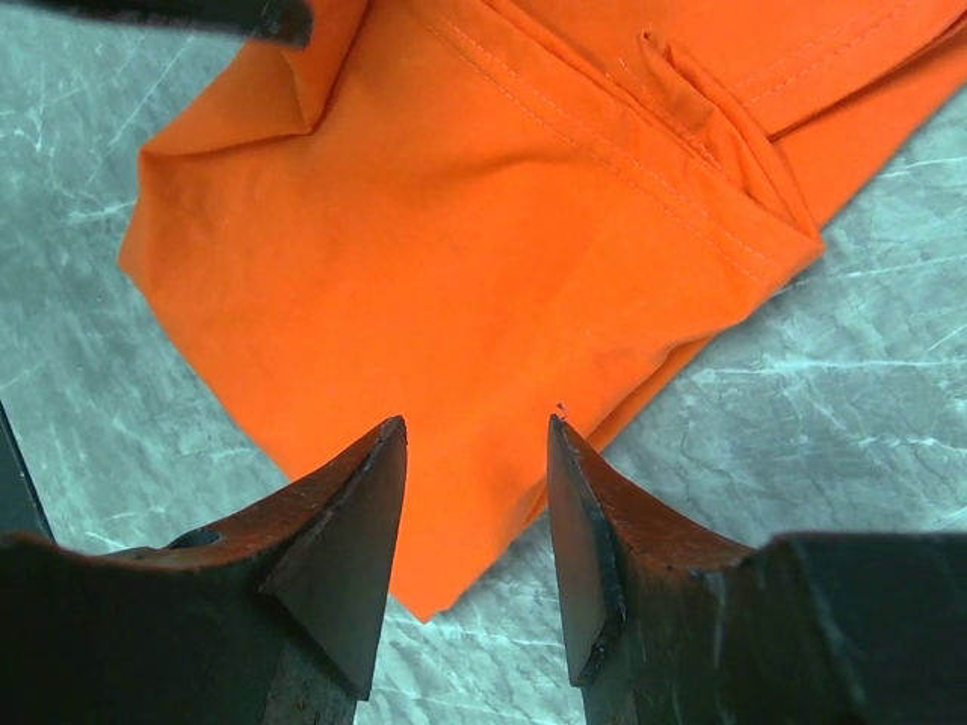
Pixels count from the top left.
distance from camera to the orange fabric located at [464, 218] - 207 millimeters
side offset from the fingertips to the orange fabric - 6 millimeters left
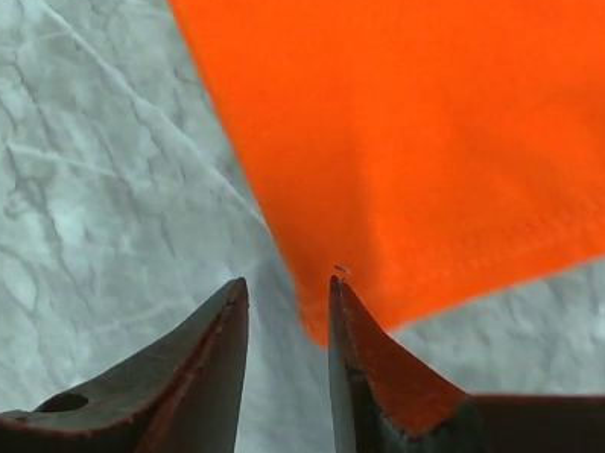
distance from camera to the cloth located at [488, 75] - 140 millimeters
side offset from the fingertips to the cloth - 48 millimeters right
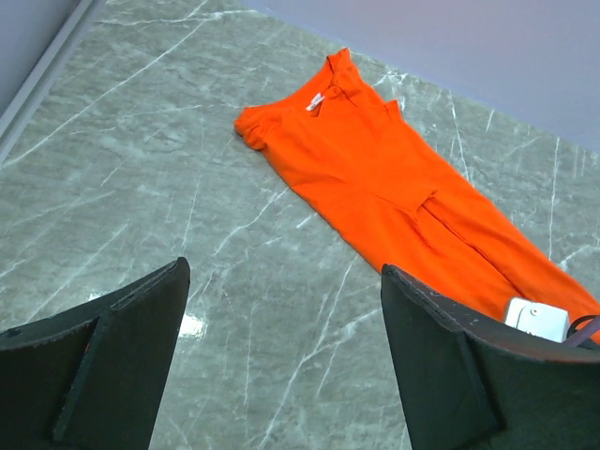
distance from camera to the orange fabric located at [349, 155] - 495 millimeters
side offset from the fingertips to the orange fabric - 70 millimeters right
